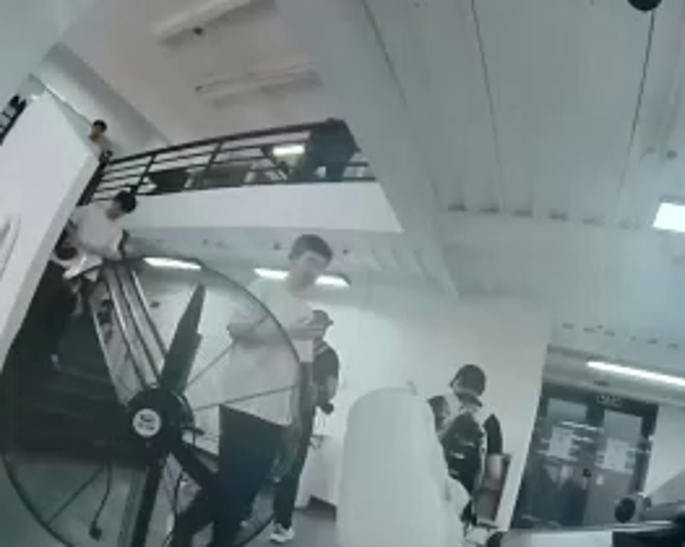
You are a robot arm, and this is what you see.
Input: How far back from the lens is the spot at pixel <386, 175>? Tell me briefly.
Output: Somewhere near 2.40 m.
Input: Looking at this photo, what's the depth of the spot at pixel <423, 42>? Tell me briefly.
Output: Somewhere near 1.77 m.
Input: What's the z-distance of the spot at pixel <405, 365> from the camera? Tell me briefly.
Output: Roughly 3.60 m.
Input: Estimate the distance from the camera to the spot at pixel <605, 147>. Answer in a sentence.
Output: The spot at pixel <605, 147> sits about 1.81 m away.
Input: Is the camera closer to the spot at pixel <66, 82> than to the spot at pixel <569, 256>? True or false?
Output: false
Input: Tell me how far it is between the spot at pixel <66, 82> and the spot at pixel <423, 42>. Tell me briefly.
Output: Looks like 5.73 m.
